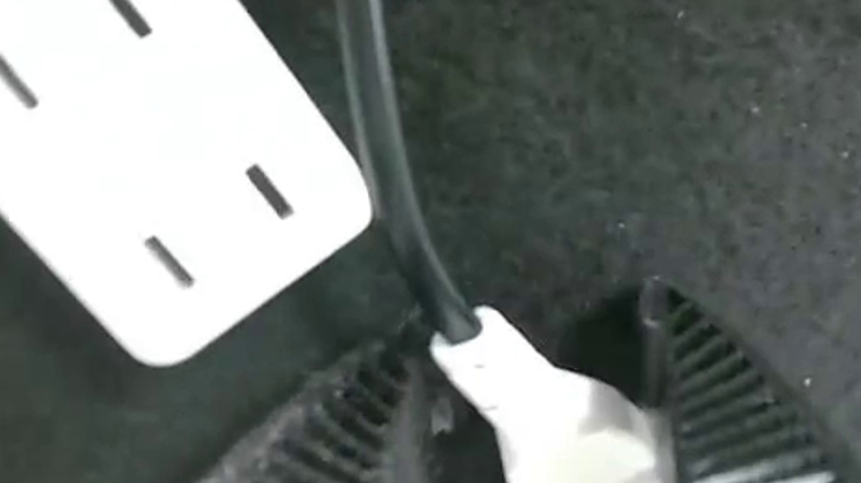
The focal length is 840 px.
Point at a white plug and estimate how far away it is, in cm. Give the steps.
Location: (575, 443)
Edge pixels: (500, 455), (620, 392)
Size in pixels = √((620 - 500)² + (455 - 392)²) = 136 px
Physical size ≈ 1.8 cm
Depth = focal length · physical size / size in pixels = 840 · 1.8 / 136 = 11.1 cm
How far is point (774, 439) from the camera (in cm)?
9.8
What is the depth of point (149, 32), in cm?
8.2
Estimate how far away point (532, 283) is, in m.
0.12
